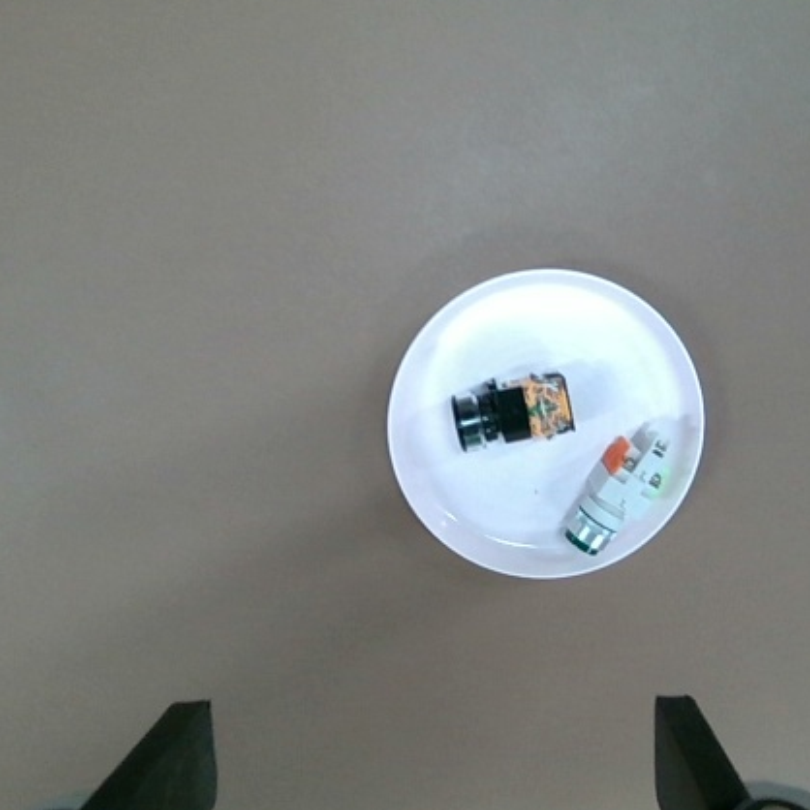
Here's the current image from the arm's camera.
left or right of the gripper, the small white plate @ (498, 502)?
Right.

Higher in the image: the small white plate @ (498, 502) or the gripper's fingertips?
The small white plate @ (498, 502).

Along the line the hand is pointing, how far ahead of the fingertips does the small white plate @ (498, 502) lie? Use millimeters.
301 mm.

